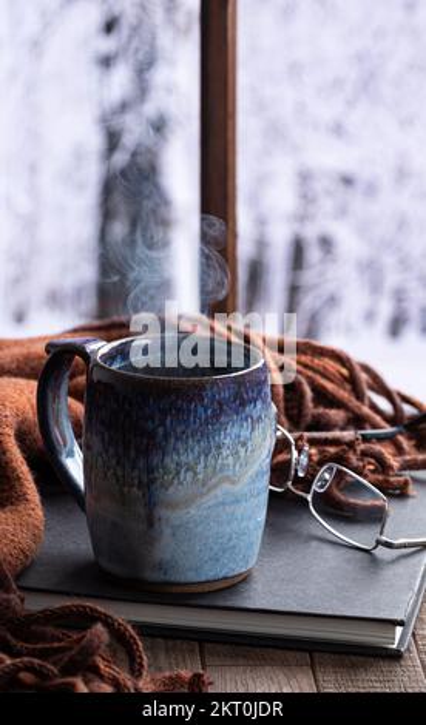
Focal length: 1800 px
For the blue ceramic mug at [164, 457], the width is 10 cm.
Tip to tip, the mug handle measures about 8 cm.
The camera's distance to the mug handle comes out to 84 cm.
